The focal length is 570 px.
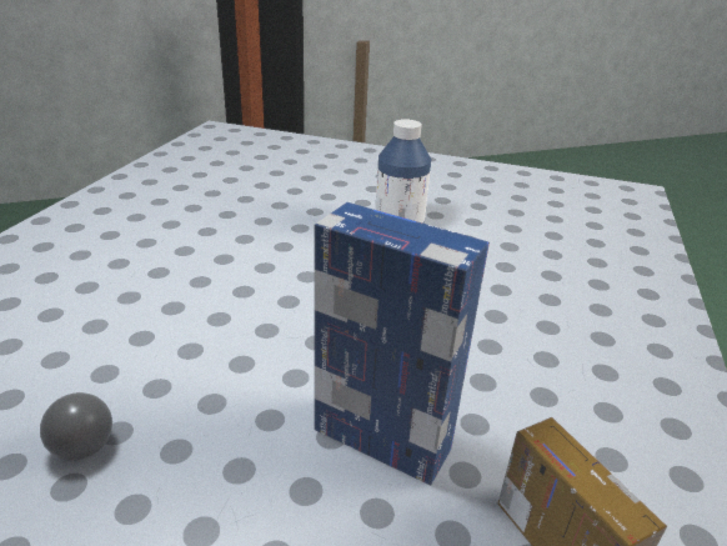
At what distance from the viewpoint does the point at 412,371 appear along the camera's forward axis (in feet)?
1.12

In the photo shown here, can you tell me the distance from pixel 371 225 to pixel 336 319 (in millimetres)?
65

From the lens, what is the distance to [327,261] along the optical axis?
33.5cm

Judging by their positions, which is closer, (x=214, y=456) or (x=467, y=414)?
(x=214, y=456)

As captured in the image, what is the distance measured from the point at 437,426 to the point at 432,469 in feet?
0.13

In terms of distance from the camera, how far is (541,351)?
50.6 cm

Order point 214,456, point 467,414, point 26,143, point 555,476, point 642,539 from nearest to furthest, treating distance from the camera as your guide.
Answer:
point 642,539
point 555,476
point 214,456
point 467,414
point 26,143

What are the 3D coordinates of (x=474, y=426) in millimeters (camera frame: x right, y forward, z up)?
(82, 427, -114)

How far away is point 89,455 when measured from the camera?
0.38m

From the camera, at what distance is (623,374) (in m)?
0.49

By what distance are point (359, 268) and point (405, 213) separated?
33.6 centimetres

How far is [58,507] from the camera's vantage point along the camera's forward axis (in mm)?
353

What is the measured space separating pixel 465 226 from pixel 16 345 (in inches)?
19.23

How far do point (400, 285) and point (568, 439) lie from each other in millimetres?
133

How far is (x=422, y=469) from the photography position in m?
0.38

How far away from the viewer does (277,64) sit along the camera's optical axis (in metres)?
2.37

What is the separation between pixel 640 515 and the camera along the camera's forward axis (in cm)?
29.1

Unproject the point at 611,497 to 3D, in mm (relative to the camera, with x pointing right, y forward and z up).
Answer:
(128, 299, -116)

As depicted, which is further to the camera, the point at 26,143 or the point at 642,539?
the point at 26,143

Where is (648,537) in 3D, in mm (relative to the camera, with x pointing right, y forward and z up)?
(139, 282, -129)

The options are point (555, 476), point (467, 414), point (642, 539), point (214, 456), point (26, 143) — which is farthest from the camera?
point (26, 143)

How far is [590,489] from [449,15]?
2.74 m
